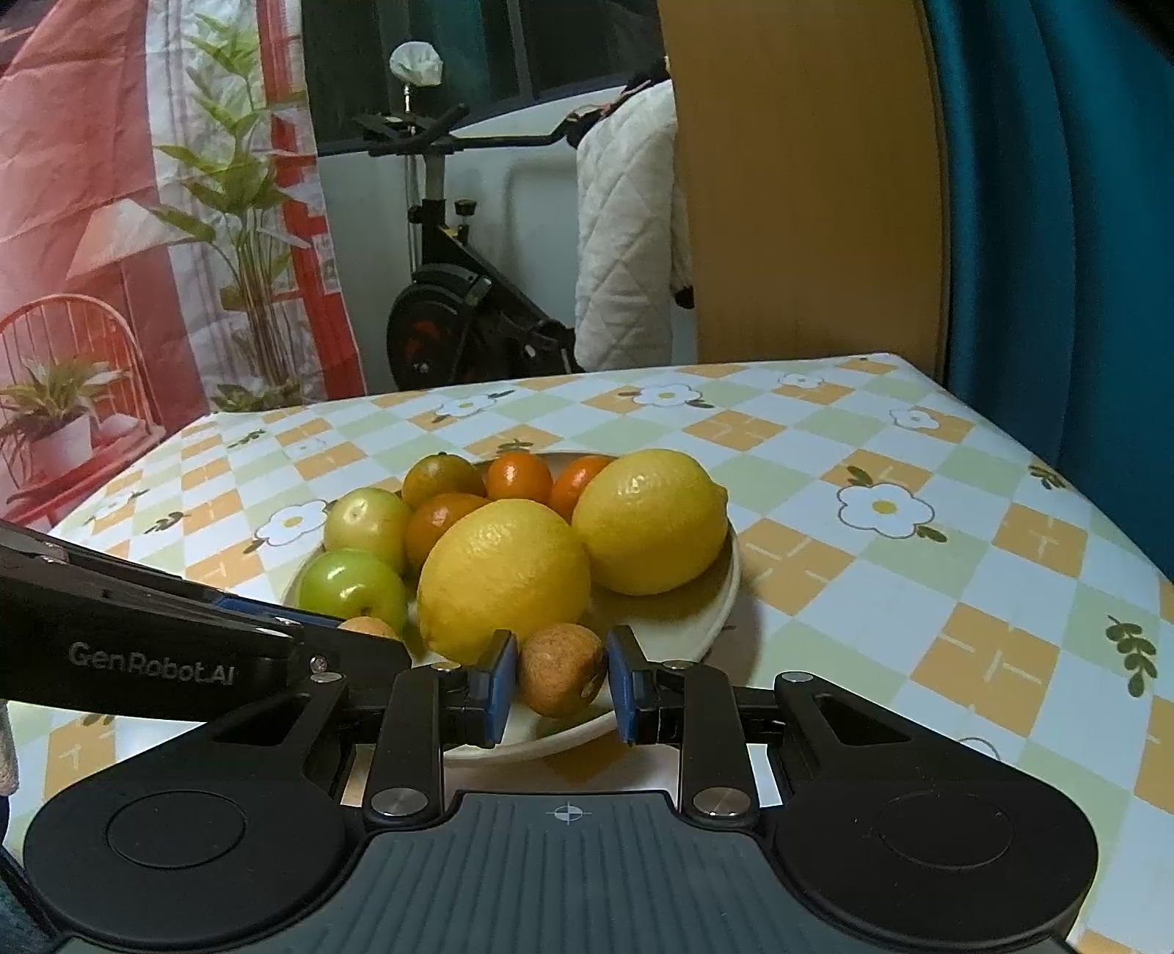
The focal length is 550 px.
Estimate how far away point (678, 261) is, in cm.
77.4
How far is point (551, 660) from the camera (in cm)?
13.4
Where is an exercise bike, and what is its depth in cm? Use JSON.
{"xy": [462, 323], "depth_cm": 125.4}
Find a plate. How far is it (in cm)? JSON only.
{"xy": [679, 624], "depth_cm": 20.1}
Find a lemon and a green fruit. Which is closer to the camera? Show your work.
Lemon: pixel (650, 521), depth ~ 19.8 cm
Green fruit: pixel (368, 518), depth ~ 23.6 cm
Depths: 19.8 < 23.6
Answer: lemon
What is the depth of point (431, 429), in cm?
44.7
